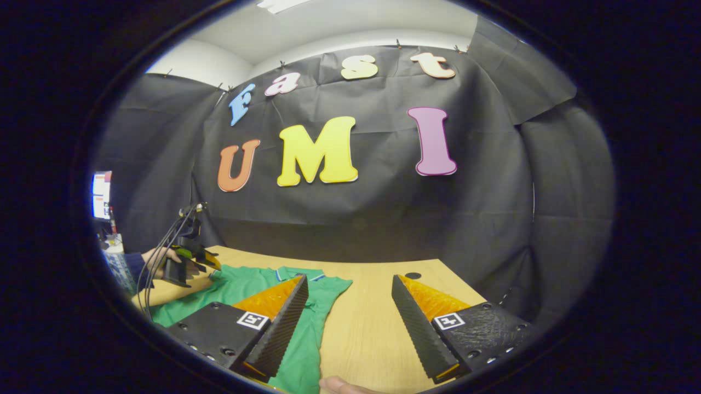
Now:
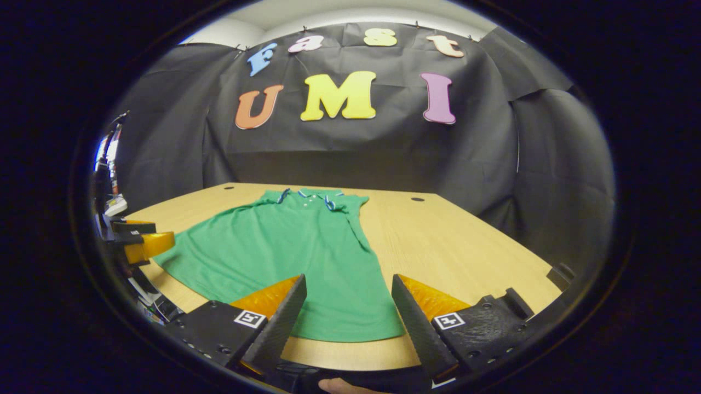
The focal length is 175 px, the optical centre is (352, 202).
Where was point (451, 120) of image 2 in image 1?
[451, 169]
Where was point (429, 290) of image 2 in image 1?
on the gripper
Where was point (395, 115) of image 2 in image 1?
[381, 175]
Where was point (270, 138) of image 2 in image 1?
[250, 206]
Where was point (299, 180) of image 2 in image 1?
[284, 253]
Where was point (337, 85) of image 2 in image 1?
[313, 139]
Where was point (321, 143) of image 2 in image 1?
[300, 215]
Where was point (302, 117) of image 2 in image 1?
[279, 182]
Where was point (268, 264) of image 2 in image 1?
hidden
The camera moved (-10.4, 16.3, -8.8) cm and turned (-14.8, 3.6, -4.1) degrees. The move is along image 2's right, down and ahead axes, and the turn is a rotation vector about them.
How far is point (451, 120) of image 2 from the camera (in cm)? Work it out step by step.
In image 1: (451, 169)
Lens distortion: too large to triangulate
Estimated depth ≈ 59.6 cm
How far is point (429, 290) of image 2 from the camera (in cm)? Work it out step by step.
In image 1: it moves with the camera, so can't triangulate
Estimated depth ≈ 10.7 cm
